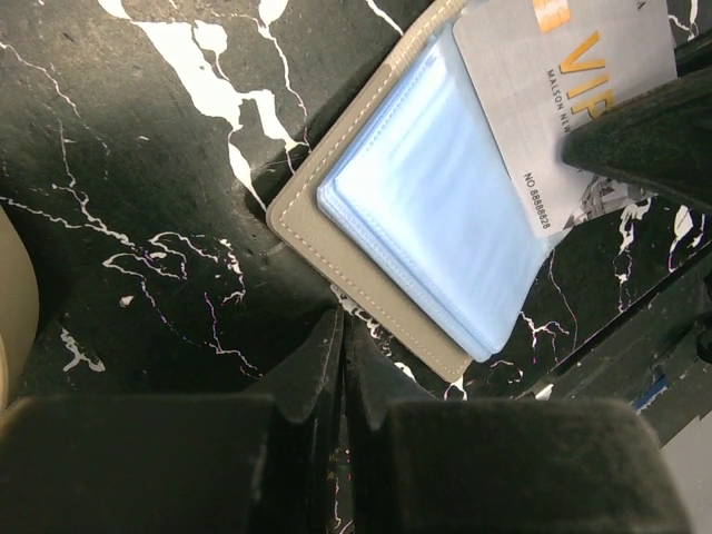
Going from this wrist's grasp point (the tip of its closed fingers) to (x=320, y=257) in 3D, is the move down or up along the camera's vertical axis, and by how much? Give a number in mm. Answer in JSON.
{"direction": "up", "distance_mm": 23}

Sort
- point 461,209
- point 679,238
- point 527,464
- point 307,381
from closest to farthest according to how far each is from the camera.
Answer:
point 527,464
point 307,381
point 461,209
point 679,238

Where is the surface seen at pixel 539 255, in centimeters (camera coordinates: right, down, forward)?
(7.3, -0.6, 16.5)

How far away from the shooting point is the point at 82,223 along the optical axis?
0.361ft

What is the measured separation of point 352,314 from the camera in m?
0.151

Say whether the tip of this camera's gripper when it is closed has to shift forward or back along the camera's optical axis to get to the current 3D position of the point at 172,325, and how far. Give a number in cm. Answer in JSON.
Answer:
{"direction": "back", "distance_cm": 2.2}

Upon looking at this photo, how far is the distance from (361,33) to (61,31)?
7.5 centimetres

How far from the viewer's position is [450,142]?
0.133m

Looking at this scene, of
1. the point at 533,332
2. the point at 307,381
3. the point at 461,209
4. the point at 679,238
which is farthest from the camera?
the point at 679,238

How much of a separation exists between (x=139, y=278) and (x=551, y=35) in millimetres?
136

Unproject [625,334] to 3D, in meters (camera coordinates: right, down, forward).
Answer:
(0.148, 0.034, 0.230)

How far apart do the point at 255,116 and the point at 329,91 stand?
0.92 inches

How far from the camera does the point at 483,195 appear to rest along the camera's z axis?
14.3 centimetres

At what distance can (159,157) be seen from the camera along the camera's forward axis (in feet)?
0.371

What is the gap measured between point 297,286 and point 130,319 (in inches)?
1.94

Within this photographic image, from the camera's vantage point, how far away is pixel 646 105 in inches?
4.77

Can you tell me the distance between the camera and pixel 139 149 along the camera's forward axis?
111 mm

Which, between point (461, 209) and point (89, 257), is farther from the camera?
point (461, 209)

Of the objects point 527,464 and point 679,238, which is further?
point 679,238

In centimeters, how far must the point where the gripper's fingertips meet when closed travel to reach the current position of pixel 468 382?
7.2

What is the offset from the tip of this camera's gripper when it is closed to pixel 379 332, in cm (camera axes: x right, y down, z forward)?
(1.3, 0.4, 0.9)

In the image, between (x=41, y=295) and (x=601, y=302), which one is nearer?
(x=41, y=295)

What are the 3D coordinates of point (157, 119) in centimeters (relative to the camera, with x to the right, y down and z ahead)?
(-4.9, -3.8, 11.0)

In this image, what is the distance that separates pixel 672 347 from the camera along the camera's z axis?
25.3 centimetres

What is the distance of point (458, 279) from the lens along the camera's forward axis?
0.143m

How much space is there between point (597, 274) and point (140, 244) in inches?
7.60
